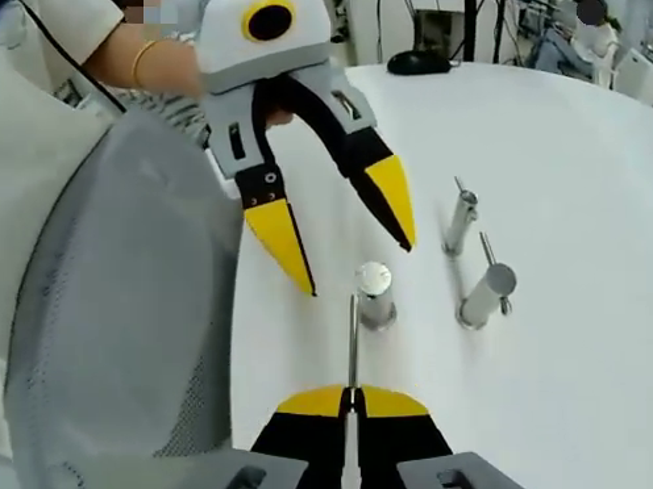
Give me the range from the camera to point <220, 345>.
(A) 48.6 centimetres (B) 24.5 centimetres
B
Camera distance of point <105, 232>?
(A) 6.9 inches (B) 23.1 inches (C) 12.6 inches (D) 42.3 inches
A
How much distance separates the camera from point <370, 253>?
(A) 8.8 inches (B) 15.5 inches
A
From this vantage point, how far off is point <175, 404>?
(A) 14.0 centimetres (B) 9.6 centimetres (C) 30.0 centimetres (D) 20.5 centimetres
D
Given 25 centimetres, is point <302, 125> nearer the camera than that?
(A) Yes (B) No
B
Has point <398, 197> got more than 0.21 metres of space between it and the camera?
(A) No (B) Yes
A
